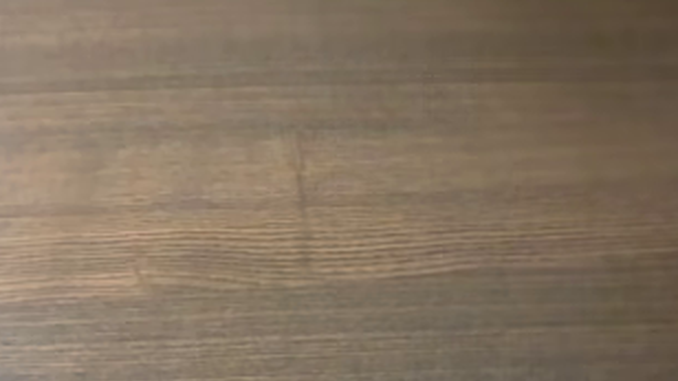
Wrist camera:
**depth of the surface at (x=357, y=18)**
About 18.7 in.

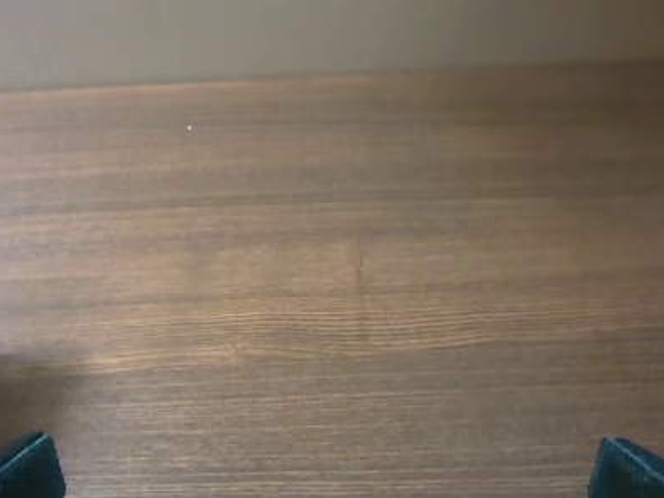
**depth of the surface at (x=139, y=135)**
About 19.6 in.

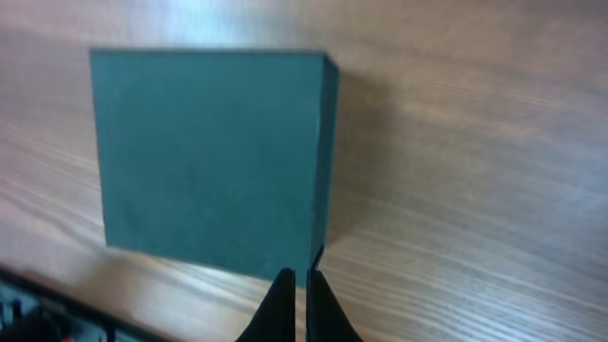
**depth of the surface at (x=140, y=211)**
About 10.7 in.

